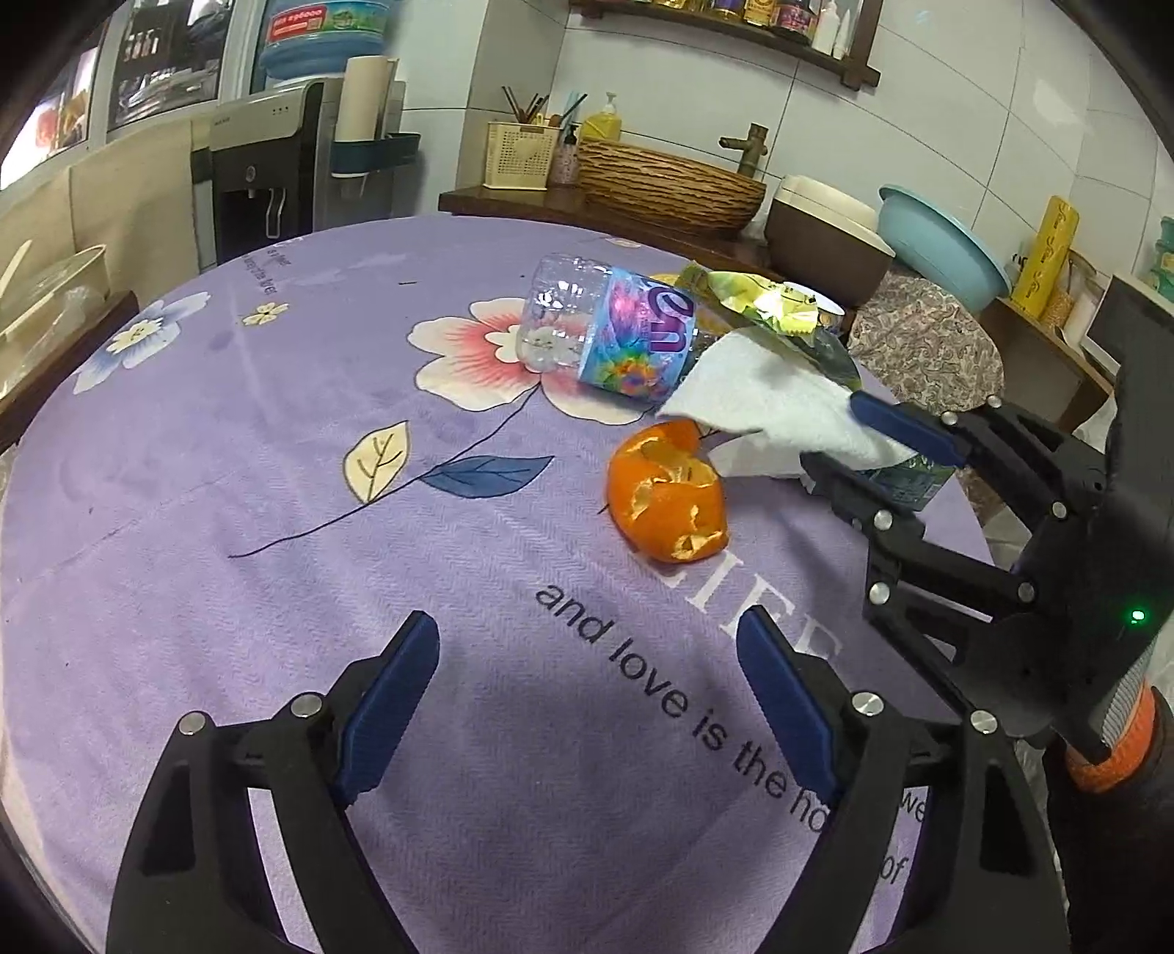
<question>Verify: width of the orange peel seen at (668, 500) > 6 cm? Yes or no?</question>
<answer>no</answer>
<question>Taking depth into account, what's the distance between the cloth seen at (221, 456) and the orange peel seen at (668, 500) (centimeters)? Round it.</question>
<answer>21</answer>
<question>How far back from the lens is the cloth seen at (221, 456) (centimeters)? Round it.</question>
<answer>16</answer>
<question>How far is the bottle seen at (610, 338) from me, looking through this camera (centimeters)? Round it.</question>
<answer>21</answer>
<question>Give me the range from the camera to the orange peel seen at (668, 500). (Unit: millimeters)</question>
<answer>170</answer>
